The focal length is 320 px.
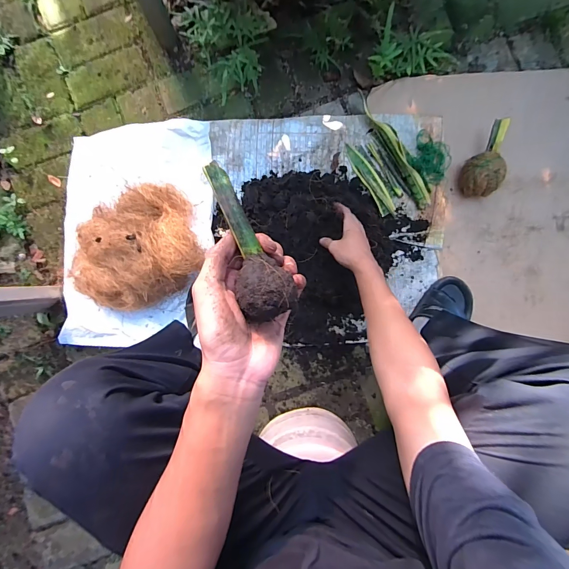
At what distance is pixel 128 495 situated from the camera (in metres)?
0.283

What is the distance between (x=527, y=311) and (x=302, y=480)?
2.147 feet

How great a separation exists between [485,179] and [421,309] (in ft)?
1.009

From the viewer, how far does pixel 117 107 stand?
2.674 ft

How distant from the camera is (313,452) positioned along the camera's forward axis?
0.563m

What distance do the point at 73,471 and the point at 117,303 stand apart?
0.519 m

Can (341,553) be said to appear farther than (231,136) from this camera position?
No

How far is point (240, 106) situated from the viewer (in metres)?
0.796

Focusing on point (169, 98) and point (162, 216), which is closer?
point (162, 216)

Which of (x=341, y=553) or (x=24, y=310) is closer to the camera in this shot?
(x=341, y=553)

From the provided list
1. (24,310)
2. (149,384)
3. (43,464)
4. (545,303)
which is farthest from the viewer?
(545,303)

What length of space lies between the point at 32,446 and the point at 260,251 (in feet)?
0.784

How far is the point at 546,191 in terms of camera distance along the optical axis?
76.6 cm

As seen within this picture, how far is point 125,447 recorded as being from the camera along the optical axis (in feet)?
0.899

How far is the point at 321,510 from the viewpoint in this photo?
16.51 inches

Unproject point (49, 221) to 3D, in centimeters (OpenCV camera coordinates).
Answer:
(-57.9, -15.6, 80.0)

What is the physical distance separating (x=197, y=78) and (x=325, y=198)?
448 mm

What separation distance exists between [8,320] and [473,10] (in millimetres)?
1354

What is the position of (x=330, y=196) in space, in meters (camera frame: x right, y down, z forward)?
(0.104, -0.201, 0.737)

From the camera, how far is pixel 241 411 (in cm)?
26.0

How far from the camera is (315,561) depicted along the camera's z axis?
35.9 cm

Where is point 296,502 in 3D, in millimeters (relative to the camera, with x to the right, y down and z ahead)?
(17, 291, 434)

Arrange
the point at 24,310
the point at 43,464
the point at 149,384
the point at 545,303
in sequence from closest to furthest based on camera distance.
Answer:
the point at 43,464
the point at 149,384
the point at 24,310
the point at 545,303
